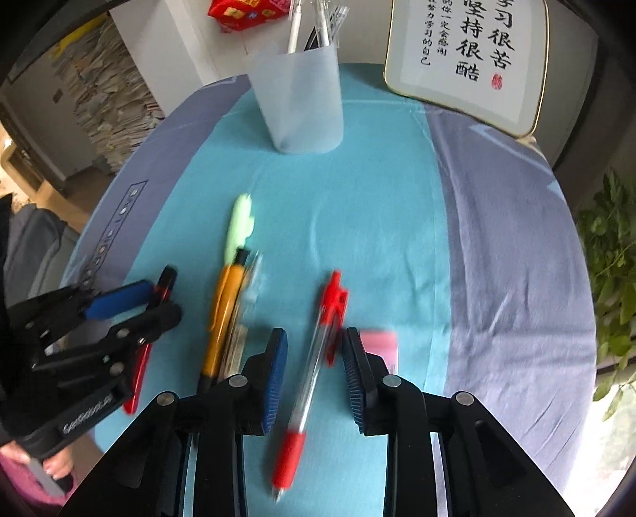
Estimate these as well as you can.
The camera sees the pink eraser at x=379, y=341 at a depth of 0.12 m.
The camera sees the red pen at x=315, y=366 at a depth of 0.12 m.
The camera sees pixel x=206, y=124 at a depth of 0.26 m.
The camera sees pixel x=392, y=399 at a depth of 0.07 m.
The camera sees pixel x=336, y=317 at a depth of 0.13 m.
